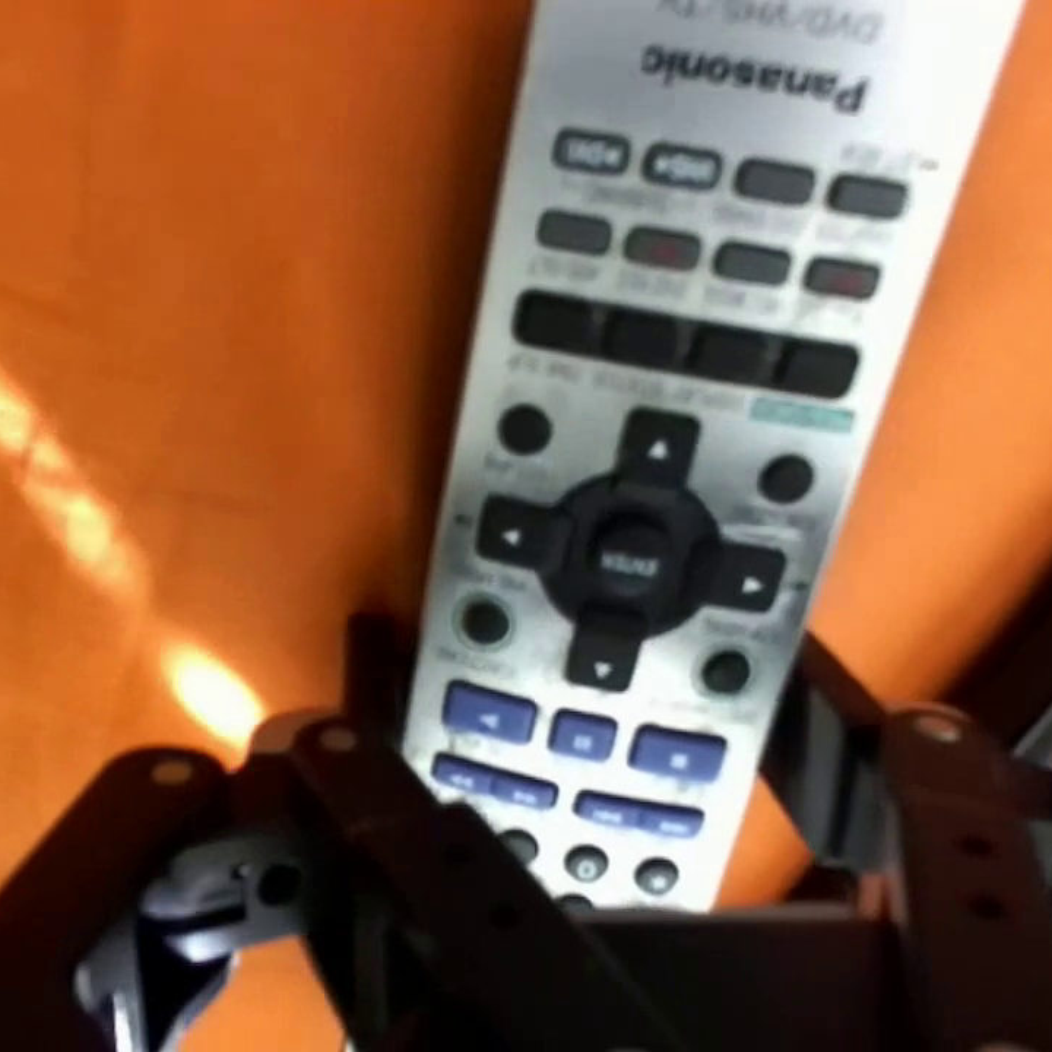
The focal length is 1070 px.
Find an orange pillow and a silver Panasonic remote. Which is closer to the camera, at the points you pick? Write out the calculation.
Orange pillow: pixel (114, 209), depth: about 14.7 cm
Silver Panasonic remote: pixel (744, 129), depth: about 12.3 cm
Comparison: 12.3 < 14.7
Closer to the camera: silver Panasonic remote
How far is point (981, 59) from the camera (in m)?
0.12
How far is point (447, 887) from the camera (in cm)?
9.1
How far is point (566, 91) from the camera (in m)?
0.12
